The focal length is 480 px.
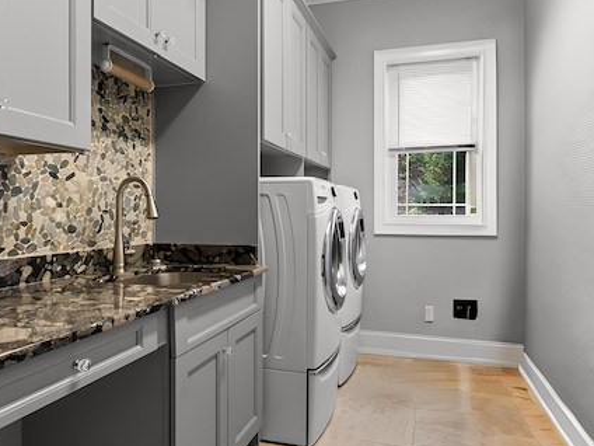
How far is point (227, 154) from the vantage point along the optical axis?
7.65 ft

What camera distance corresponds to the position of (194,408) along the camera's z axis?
1.63 metres

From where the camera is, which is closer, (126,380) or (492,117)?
(126,380)

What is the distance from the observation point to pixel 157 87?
246cm

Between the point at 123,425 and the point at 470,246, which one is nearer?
the point at 123,425

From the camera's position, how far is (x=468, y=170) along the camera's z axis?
11.9 ft

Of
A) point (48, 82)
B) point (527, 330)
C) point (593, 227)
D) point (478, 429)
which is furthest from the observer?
point (527, 330)

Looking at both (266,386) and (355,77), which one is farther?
(355,77)

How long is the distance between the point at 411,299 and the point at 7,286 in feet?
9.15

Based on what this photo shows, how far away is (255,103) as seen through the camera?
228cm

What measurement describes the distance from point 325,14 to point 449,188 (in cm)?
173

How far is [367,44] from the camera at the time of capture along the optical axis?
12.3 ft

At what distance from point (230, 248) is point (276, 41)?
3.72 ft

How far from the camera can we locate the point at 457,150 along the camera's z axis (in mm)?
3615

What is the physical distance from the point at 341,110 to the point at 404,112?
1.65ft

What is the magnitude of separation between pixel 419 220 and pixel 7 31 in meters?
3.02

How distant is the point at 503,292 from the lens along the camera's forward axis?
3.49 meters

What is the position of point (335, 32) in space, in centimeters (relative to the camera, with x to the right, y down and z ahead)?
(32, -155, 384)

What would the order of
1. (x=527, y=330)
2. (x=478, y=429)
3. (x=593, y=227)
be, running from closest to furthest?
(x=593, y=227) → (x=478, y=429) → (x=527, y=330)

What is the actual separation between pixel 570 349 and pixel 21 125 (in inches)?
97.8

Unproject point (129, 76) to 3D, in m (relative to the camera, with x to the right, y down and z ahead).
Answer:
(-0.70, -0.61, 1.99)

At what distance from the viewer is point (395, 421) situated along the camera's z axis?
2541 mm

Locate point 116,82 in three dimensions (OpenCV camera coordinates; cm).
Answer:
(-83, -65, 221)
